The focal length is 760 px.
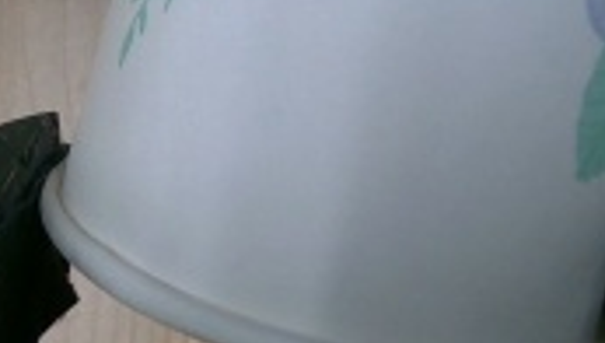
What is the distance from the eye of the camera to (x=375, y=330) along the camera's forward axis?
59mm

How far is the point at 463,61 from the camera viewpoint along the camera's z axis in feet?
0.19

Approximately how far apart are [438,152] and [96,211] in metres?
0.03

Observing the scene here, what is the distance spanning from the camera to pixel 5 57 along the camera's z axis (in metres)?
0.21

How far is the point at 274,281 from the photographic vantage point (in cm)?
5.8

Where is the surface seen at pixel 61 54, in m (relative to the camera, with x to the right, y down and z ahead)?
(-0.069, -0.033, 0.211)

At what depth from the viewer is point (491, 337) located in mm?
63

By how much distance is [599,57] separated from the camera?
63mm

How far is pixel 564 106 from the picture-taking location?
2.45 inches

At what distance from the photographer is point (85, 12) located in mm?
209

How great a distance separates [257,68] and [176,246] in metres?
0.01

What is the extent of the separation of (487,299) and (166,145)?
28mm

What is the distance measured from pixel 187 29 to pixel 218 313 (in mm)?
23

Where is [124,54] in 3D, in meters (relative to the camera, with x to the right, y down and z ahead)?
(-0.016, -0.010, 0.065)

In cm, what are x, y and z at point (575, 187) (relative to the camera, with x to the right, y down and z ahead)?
(2.2, 0.1, 6.4)

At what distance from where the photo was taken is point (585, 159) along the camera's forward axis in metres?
0.07

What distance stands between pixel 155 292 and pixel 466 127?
27 mm
